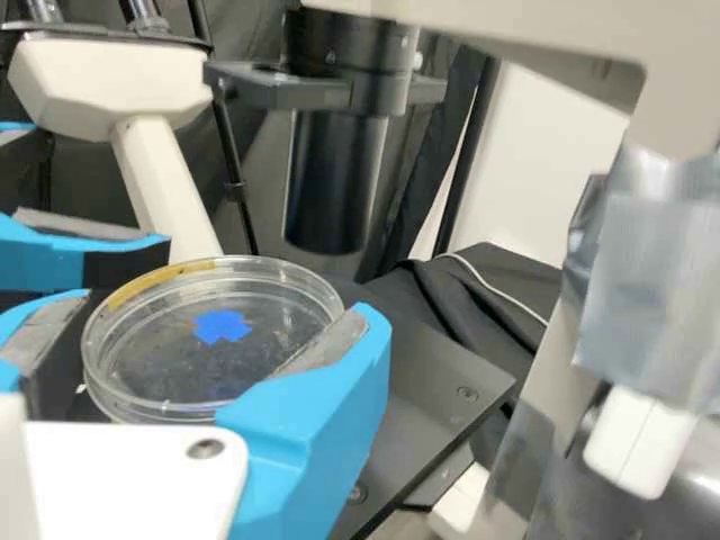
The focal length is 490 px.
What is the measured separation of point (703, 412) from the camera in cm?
12.4

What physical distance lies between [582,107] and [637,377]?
0.915m

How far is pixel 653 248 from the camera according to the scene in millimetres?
129

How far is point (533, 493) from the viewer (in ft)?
0.613

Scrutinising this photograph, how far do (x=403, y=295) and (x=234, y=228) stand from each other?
39.0cm

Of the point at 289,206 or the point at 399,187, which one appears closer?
the point at 289,206

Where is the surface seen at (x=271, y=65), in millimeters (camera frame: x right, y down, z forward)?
(-40, -88, 212)

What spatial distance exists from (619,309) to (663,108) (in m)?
0.056

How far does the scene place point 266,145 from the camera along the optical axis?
94.7 cm

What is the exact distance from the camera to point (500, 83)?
3.332 feet

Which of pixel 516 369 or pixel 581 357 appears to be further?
pixel 516 369

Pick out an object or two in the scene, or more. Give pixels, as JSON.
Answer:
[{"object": "petri dish", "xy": [191, 360]}]

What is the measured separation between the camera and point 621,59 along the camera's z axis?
5.52 inches

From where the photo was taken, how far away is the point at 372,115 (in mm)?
216

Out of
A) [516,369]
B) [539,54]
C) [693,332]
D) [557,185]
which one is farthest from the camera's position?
[557,185]

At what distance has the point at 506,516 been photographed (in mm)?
201

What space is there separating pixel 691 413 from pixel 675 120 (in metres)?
0.076

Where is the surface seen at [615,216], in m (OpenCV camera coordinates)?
(0.070, -0.015, 0.138)
